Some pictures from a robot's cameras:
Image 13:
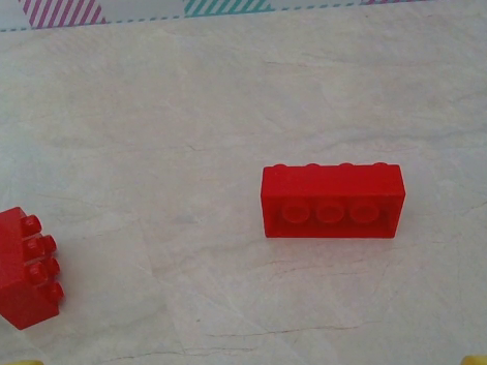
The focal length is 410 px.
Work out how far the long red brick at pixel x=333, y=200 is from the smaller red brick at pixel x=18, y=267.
141 millimeters
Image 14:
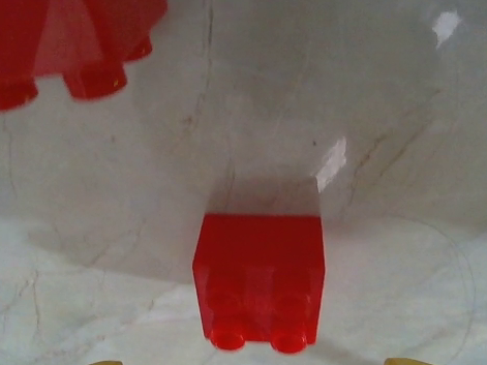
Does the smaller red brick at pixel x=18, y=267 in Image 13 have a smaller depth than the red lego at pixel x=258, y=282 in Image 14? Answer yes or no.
no
